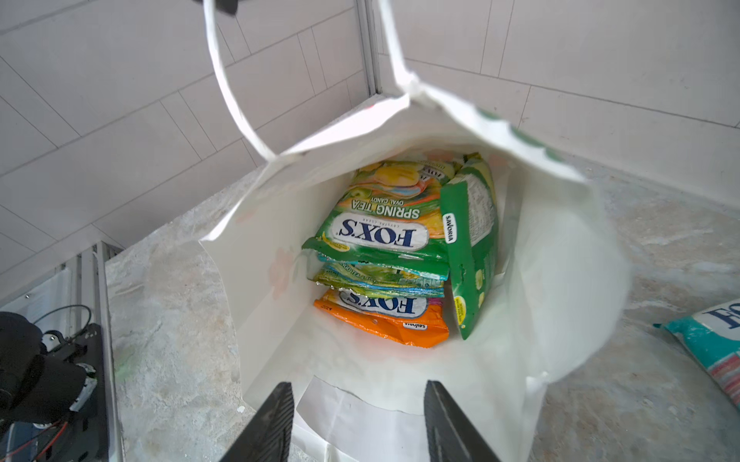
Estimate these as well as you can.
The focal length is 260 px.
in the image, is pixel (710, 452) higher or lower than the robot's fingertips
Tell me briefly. In the image, pixel (710, 452) appears lower than the robot's fingertips.
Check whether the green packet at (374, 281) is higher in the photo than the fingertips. Yes.
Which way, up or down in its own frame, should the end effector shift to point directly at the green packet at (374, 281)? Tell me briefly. Move the gripper down.
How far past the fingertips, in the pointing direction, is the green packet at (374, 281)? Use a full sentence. To be level with the green packet at (374, 281), the gripper must still advance 15.7 cm.
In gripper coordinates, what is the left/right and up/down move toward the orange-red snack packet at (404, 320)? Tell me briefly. Move the gripper 5.0 cm right and 8.8 cm down.
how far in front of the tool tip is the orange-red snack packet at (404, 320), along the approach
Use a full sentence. Only counting the approach direction, the orange-red snack packet at (404, 320) is forward of the fingertip plane by 13.7 cm.
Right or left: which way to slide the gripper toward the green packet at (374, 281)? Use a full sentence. To line up with the green packet at (374, 281), the gripper must shift right.
